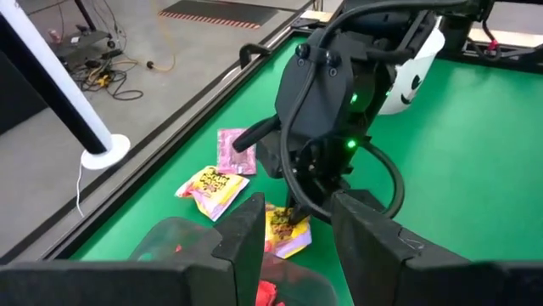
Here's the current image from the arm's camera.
In 3D, how far are the fingertips from the yellow candy bag at pixel (x=214, y=187), in cm? Answer in a sentence. Measured from the fingertips, the yellow candy bag at pixel (x=214, y=187) is 30.7 cm away.
